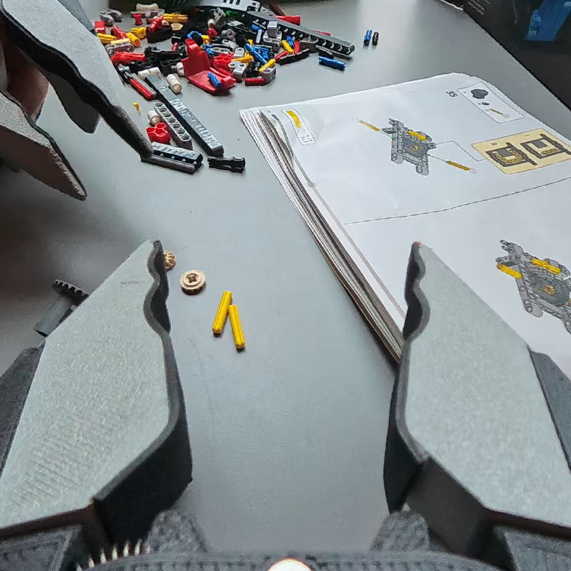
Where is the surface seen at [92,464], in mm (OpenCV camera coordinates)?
(-29, 27, 67)

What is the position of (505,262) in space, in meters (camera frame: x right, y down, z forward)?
(0.114, -0.013, 0.228)

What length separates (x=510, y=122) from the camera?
323 millimetres

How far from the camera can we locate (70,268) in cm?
23.2

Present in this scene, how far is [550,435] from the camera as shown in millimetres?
73

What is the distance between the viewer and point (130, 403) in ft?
0.255

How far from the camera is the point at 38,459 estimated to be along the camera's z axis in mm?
68

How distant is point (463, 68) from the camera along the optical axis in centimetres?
38.0

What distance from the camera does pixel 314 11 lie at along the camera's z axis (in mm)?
455

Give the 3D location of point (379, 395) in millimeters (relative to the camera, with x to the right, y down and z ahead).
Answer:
(40, 46, 189)

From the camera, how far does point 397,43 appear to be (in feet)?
1.343

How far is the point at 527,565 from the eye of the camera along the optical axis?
0.056 meters
